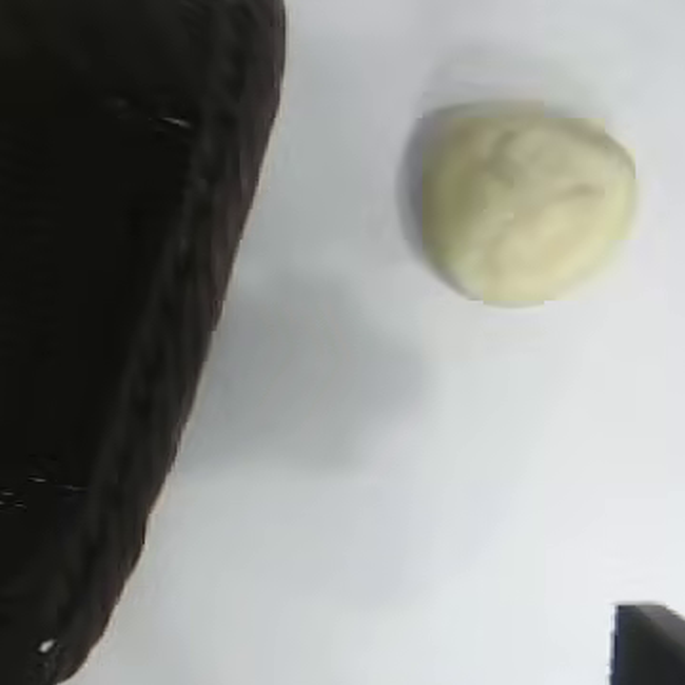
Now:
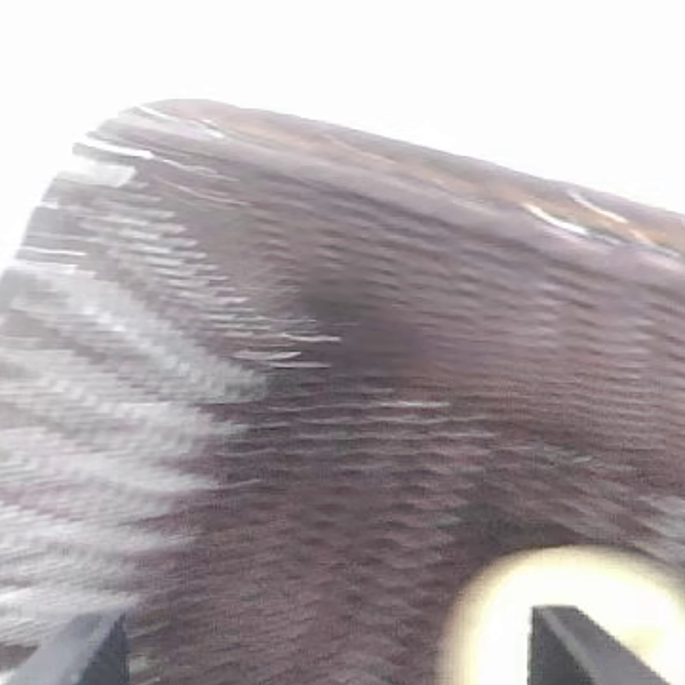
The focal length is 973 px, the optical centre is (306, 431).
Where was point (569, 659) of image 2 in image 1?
on the gripper
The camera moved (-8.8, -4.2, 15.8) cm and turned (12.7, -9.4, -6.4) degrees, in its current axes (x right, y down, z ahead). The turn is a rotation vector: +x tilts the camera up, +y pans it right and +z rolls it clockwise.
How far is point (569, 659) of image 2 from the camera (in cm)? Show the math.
Match in image 1: it moves with the camera, so can't triangulate
Depth: about 10.1 cm
